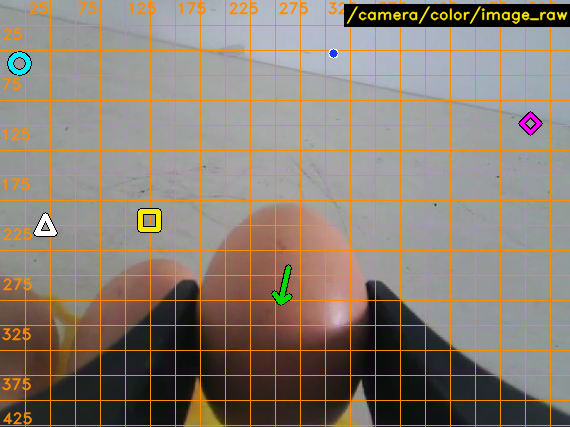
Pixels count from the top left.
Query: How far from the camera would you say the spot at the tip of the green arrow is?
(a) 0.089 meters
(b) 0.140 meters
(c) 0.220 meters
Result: (a)
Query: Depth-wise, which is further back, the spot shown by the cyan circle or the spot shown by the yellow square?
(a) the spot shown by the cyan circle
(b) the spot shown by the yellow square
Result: (a)
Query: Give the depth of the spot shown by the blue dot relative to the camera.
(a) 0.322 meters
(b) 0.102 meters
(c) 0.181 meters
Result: (a)
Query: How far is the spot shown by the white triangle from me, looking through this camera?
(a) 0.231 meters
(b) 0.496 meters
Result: (a)
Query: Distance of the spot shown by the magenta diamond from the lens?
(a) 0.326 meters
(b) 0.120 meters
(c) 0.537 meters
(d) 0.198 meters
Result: (a)
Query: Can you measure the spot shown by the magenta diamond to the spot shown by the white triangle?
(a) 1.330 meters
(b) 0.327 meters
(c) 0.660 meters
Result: (b)
